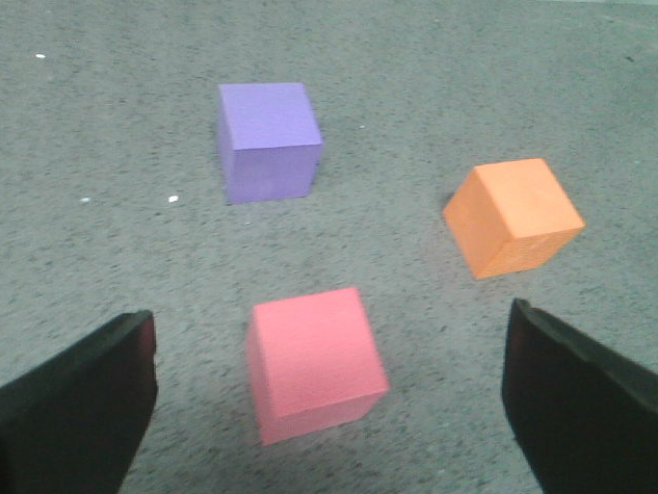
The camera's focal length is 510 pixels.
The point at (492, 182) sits 354 millimeters from the camera.
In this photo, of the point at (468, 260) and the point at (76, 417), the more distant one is the point at (468, 260).
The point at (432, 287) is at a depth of 370 millimeters.
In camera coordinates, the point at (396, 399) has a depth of 320 millimeters.
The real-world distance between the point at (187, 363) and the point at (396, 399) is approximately 129 millimeters.
